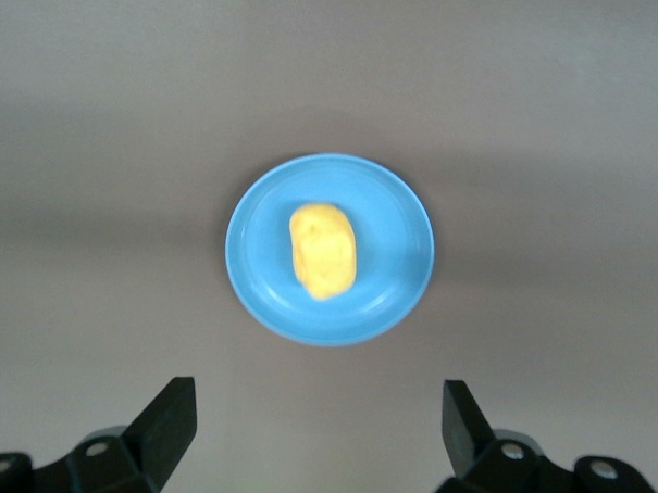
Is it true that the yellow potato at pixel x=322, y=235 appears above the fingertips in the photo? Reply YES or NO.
YES
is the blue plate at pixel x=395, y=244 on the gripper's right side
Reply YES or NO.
YES
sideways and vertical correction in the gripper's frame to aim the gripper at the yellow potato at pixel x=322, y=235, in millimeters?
12 left, 37 up
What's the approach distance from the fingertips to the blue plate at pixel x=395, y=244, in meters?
0.254
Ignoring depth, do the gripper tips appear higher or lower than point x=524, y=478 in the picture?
higher
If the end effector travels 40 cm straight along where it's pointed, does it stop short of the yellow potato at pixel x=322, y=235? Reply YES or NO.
NO
